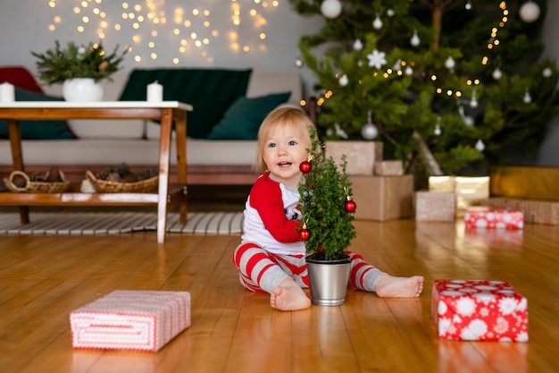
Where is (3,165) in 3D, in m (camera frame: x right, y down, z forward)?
(-1.50, -0.12, 3.84)

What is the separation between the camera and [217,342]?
1381mm

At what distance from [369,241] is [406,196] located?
109 centimetres

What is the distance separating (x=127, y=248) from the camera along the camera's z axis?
2.63m

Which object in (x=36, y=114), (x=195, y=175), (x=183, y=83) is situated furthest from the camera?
(x=183, y=83)

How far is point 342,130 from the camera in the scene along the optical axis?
3990 millimetres

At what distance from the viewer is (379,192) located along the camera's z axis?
3.63 meters

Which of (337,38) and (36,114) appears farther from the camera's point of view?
(337,38)

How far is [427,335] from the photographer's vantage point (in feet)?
4.69

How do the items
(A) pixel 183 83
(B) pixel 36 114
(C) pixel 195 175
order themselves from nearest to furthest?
(B) pixel 36 114, (C) pixel 195 175, (A) pixel 183 83

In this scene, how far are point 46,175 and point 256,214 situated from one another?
1.46m

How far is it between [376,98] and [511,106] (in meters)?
0.85

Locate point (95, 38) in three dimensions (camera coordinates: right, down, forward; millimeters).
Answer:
(-1283, -1025, 4922)

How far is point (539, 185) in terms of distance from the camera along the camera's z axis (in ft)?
12.3

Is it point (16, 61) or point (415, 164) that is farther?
point (16, 61)

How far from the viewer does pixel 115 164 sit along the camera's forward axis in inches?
154

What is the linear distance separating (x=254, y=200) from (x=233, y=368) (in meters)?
0.74

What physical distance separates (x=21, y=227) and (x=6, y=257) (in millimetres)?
811

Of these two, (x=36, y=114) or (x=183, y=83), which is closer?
(x=36, y=114)

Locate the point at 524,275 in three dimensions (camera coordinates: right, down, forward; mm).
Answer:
(725, 264, 2092)

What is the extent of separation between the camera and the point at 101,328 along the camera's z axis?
1.32 meters

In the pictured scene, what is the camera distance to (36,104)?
9.33 ft

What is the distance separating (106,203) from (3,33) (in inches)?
104
